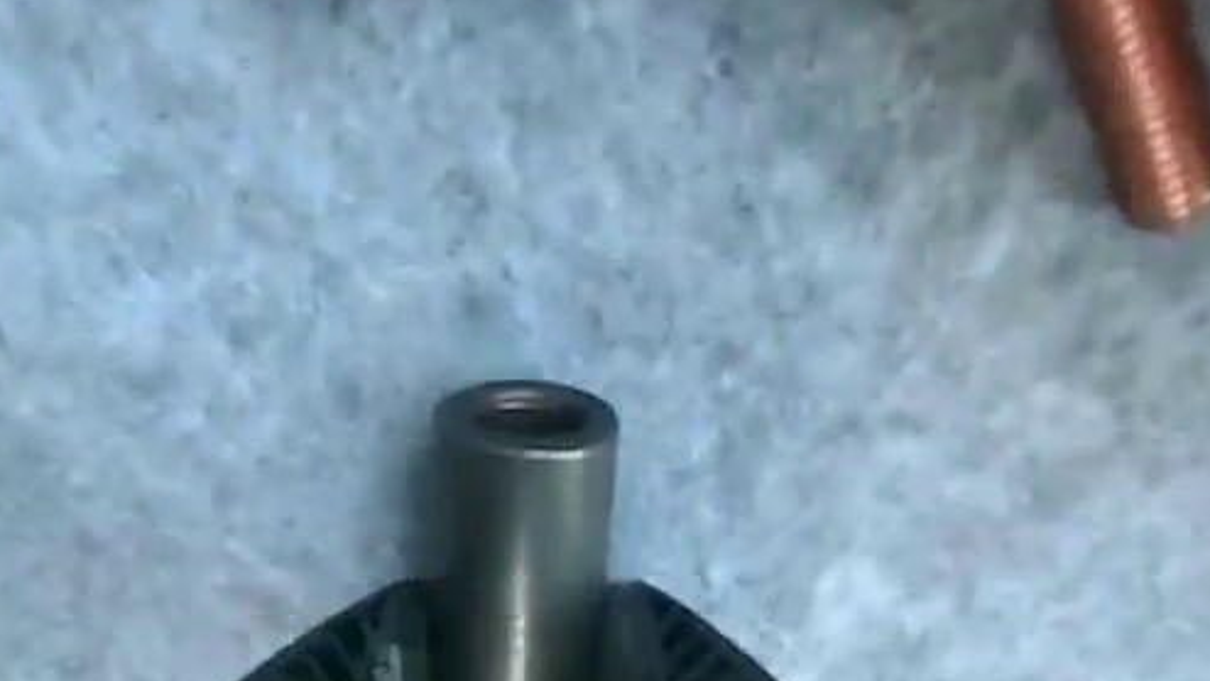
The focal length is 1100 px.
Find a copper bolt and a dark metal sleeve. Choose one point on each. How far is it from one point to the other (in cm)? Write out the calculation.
Copper bolt: pixel (1115, 62), depth ≈ 9.1 cm
Dark metal sleeve: pixel (525, 557), depth ≈ 10.2 cm
Gap across the image ≈ 6.5 cm
Depth gap = 10.2 − 9.1 = 1.1 cm
Distance = √(gap across the image² + depth gap²) = √(6.5² + 1.1²) = 6.6 cm
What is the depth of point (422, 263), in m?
0.10
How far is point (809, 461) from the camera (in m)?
0.11
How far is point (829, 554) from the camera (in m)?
0.12
